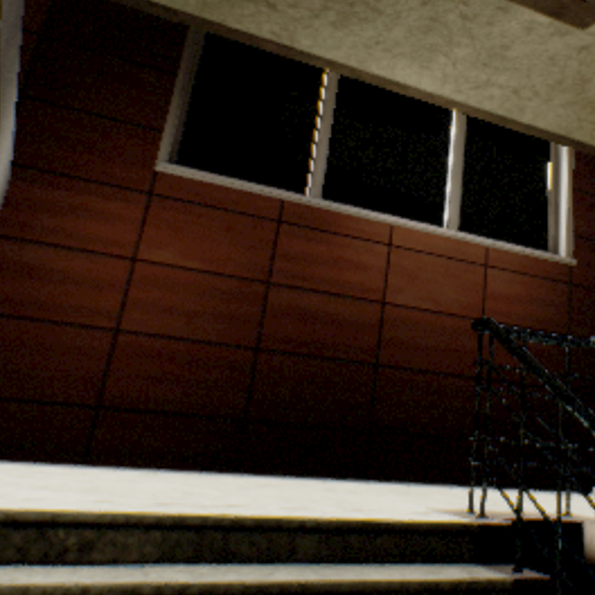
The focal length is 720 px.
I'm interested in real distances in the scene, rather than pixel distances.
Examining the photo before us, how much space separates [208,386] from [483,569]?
2.73 meters

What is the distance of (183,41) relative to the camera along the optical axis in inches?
230

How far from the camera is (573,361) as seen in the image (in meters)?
6.80

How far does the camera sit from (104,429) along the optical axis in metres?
5.44

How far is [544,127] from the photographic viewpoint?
6.70m

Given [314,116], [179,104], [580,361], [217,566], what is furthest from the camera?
[580,361]

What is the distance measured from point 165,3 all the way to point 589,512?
185 inches

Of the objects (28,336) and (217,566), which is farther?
(28,336)

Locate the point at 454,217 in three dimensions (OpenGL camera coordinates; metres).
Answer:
(1.48, 0.76, -6.67)

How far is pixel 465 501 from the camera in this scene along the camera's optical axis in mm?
4719

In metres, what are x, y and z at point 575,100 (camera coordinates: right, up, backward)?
(2.51, 1.76, -6.02)

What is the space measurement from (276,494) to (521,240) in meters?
3.89

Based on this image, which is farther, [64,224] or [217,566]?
[64,224]

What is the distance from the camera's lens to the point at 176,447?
558 cm

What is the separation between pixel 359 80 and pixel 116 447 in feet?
11.3

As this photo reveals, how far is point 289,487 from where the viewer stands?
15.7ft

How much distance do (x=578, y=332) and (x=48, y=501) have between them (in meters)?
5.13

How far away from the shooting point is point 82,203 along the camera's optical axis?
5.51 m

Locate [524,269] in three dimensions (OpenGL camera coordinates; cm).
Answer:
(217, 27, -673)

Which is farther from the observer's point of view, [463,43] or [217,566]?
[463,43]

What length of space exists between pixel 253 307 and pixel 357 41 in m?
2.26

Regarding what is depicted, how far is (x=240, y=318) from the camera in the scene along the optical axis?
5799 millimetres

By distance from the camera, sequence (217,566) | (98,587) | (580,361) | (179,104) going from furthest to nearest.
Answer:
(580,361) > (179,104) > (217,566) > (98,587)
